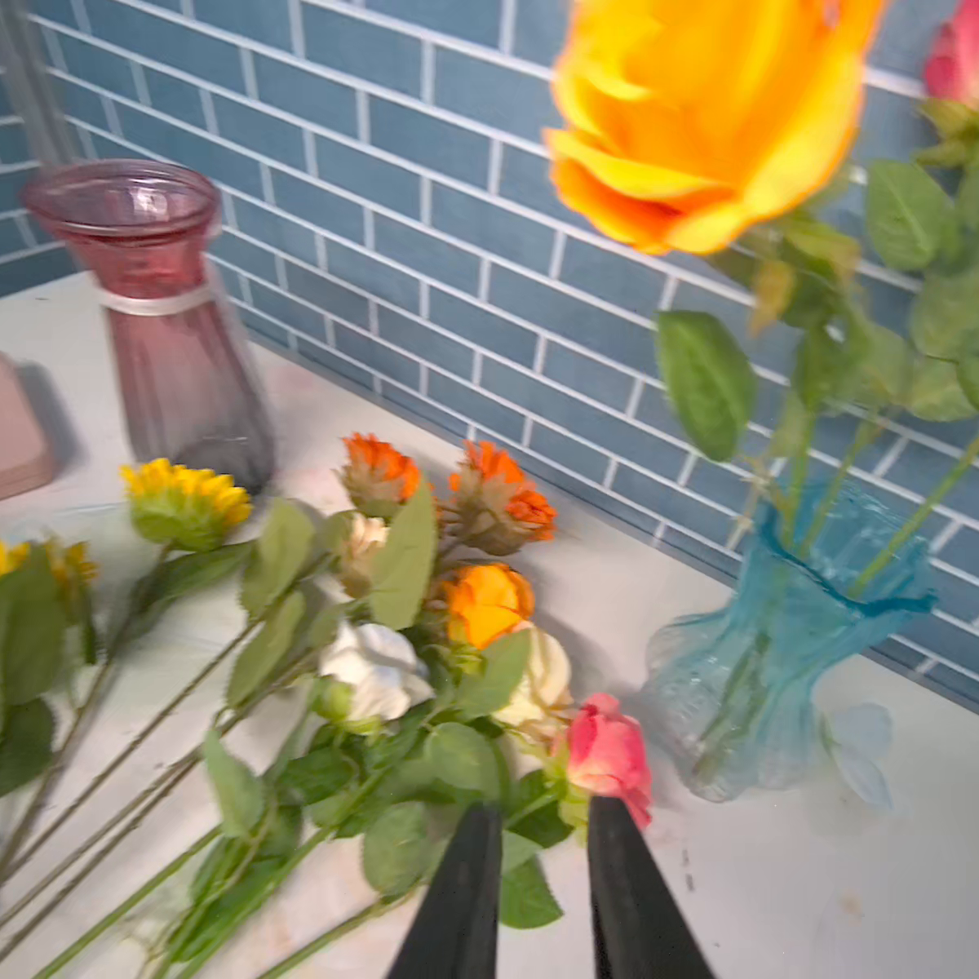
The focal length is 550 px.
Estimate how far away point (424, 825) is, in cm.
29.2
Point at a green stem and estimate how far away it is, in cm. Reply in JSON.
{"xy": [171, 868], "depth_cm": 29.5}
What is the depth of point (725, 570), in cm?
52.1
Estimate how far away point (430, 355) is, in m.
0.55
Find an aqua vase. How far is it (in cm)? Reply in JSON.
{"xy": [737, 664], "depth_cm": 30.3}
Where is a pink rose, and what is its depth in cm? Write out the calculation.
Location: (606, 766)
Endpoints: (567, 761), (645, 760)
Apparent span = √((645 - 567)² + (761 - 760)²) = 78 px
Actual span ≈ 4.6 cm
Depth = focal length × actual span / apparent span = 550 × 4.6 / 78 = 32.4 cm
